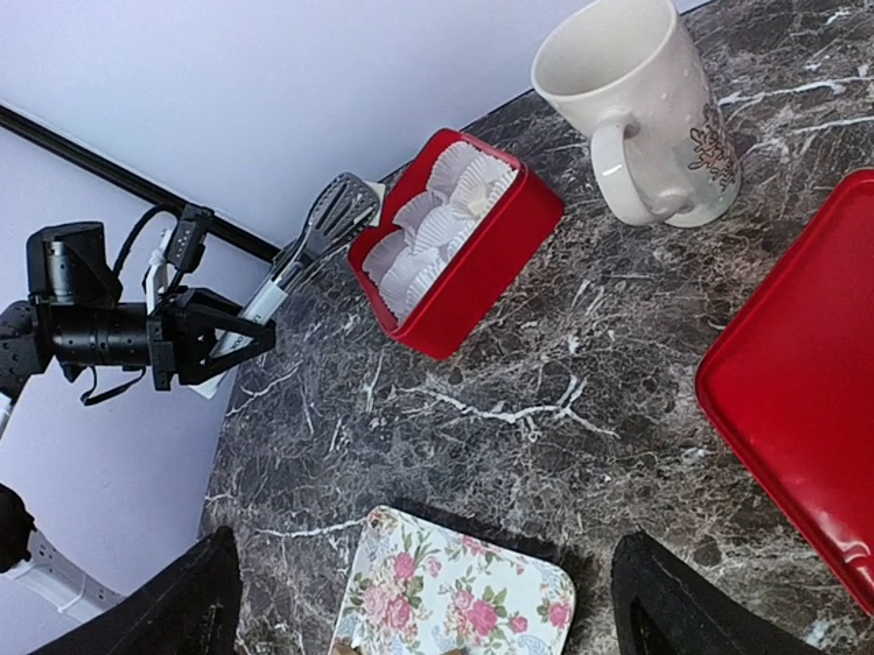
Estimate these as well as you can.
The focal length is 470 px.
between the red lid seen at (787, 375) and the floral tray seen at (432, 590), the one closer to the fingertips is the red lid.
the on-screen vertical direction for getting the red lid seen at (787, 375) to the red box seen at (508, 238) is up
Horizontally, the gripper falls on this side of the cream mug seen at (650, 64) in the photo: left
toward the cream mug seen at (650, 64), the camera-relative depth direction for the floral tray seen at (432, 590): closer
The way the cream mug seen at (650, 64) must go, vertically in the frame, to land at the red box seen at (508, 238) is down.
